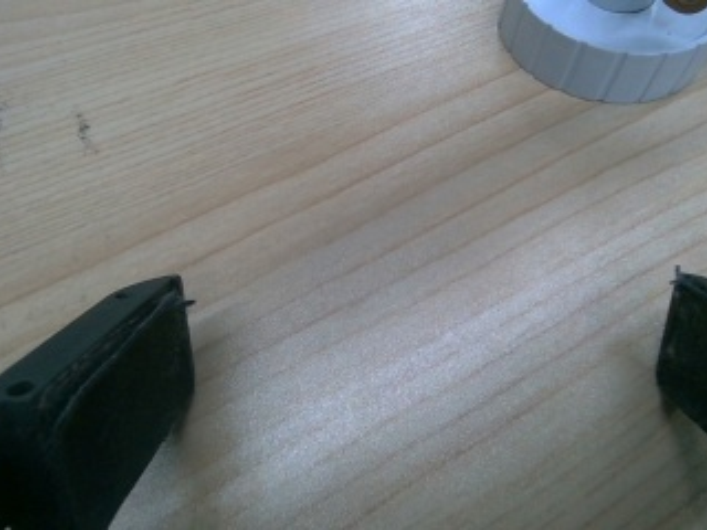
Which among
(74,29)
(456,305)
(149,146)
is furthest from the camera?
(74,29)

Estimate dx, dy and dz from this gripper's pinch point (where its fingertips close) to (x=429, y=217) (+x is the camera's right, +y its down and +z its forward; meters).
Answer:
(0.003, -0.019, -0.002)

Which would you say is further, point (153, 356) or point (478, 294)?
point (478, 294)

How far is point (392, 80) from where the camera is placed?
0.430ft

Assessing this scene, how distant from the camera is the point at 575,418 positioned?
0.293 feet

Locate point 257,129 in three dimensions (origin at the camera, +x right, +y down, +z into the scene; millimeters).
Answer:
(-25, -35, 125)

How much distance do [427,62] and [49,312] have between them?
0.368ft

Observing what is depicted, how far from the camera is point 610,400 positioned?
0.09 meters

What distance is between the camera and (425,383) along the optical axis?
9.4cm

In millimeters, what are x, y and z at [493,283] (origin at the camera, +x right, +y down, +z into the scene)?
(30, 4, 103)

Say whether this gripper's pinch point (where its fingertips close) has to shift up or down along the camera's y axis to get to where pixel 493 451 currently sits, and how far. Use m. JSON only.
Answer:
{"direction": "down", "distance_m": 0.027}

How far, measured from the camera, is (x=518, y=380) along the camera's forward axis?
9.3cm

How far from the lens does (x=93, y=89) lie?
134 millimetres

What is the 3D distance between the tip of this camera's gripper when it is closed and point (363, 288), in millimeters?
16

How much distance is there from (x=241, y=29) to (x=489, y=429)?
12.8 centimetres

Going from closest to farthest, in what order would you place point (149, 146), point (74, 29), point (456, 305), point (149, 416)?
point (149, 416), point (456, 305), point (149, 146), point (74, 29)

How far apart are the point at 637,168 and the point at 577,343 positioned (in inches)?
1.96

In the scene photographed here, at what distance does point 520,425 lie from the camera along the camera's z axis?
0.09m

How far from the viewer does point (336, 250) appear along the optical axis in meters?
0.11

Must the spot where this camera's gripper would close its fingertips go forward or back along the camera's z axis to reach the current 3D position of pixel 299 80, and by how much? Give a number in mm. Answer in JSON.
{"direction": "forward", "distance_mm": 19}

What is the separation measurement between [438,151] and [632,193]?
0.05 meters

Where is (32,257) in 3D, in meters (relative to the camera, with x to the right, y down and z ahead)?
(-0.073, -0.002, 0.111)

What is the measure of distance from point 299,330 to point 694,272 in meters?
0.09

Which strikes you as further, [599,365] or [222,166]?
[222,166]

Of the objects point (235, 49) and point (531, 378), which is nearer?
point (531, 378)

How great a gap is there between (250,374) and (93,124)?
82 mm

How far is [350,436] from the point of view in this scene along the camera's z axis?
9.0cm
